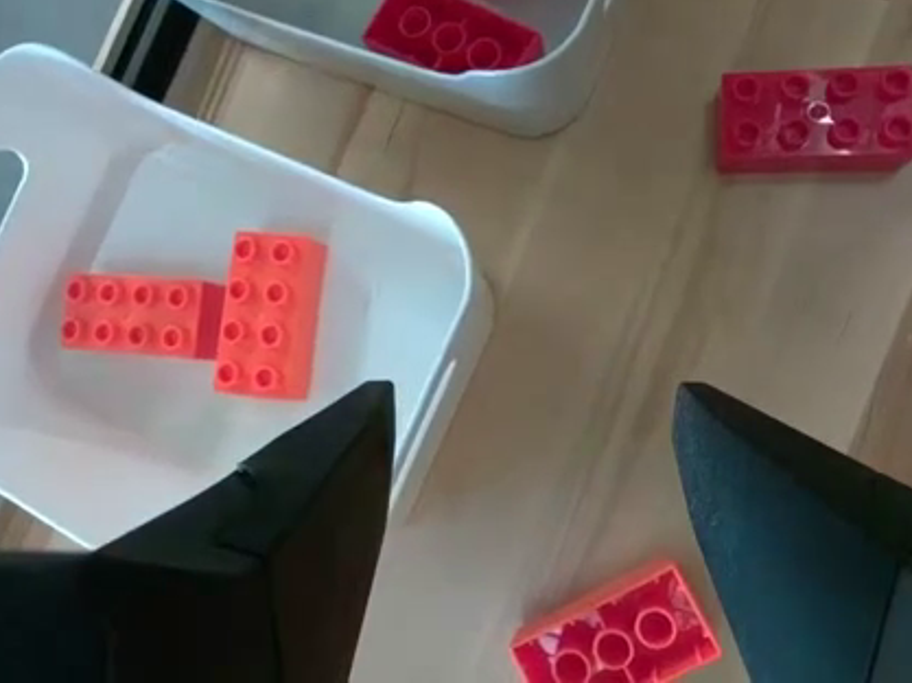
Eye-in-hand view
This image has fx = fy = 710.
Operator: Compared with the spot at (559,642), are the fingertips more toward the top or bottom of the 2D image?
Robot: top
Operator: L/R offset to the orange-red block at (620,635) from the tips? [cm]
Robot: right 3.6 cm
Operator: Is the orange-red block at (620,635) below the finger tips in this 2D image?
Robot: yes
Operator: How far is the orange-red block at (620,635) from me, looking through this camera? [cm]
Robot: 23.6 cm
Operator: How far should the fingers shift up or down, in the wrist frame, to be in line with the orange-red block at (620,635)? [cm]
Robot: down 13.2 cm
